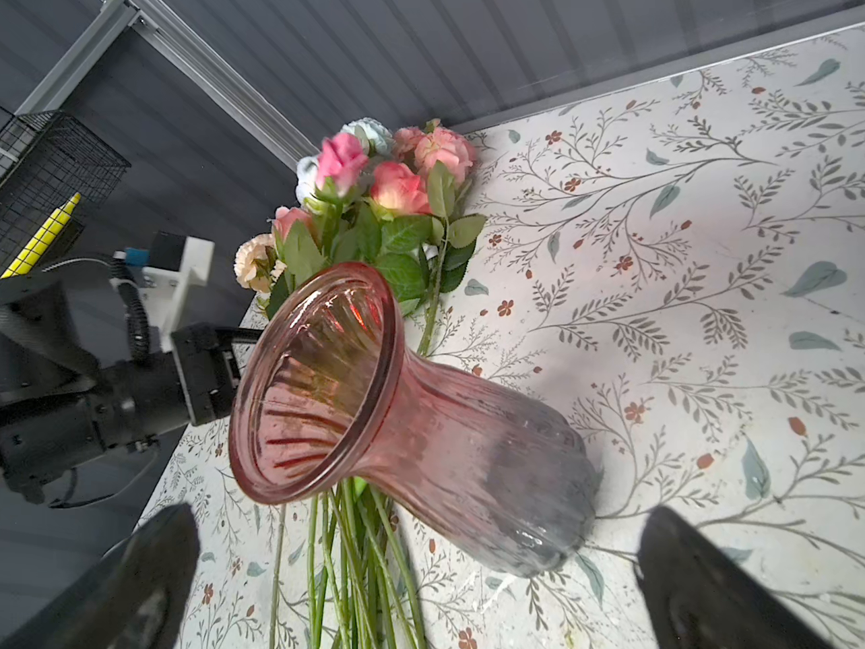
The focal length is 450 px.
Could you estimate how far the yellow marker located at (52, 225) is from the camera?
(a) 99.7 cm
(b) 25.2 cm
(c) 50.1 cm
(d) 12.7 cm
c
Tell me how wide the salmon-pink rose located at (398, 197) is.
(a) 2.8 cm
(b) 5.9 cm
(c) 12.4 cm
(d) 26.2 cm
b
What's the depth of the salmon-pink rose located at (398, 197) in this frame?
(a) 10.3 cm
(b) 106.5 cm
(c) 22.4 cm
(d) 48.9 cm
d
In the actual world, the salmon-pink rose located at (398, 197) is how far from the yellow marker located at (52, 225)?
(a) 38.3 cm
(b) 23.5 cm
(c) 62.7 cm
a
